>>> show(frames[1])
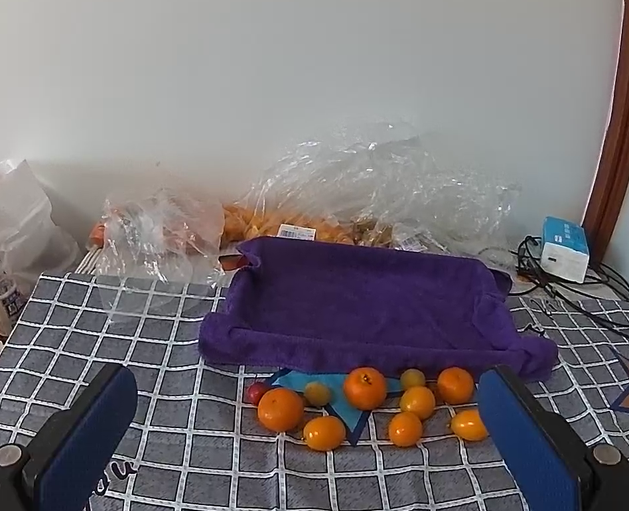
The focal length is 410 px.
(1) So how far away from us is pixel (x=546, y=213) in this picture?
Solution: approx. 0.743 meters
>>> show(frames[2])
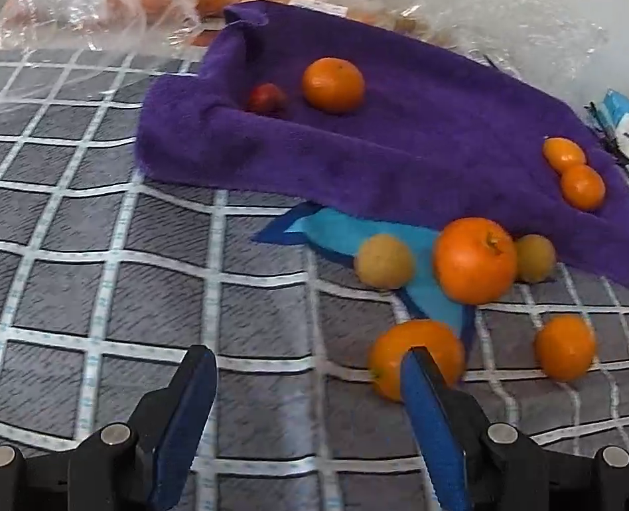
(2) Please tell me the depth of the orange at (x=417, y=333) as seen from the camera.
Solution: approx. 0.143 meters
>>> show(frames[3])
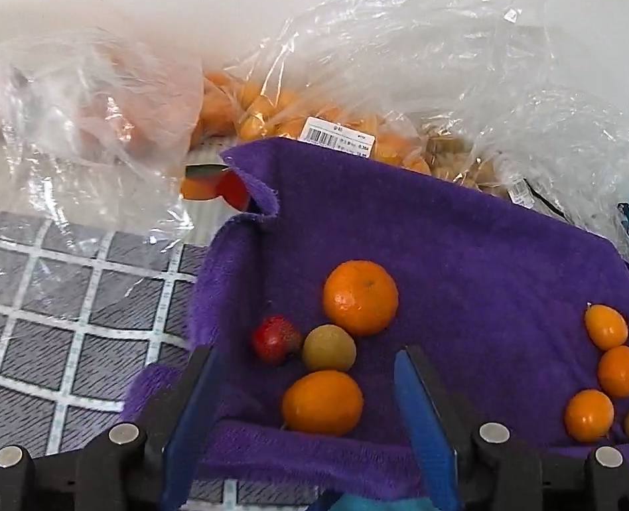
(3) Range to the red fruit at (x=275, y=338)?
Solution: approx. 0.187 meters
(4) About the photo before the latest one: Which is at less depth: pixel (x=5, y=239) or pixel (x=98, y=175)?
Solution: pixel (x=5, y=239)
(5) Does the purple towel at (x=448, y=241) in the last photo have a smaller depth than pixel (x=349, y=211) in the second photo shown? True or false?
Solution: false
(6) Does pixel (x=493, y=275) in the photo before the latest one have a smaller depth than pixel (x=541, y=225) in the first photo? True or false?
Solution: true
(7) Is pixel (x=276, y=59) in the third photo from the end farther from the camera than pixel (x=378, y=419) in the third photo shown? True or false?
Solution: true
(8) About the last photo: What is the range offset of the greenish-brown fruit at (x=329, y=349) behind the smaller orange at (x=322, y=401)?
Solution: approx. 0.027 meters
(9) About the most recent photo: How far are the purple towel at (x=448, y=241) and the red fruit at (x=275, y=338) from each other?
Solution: approx. 0.168 meters
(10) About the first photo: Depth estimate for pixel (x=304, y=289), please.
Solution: approx. 0.530 meters
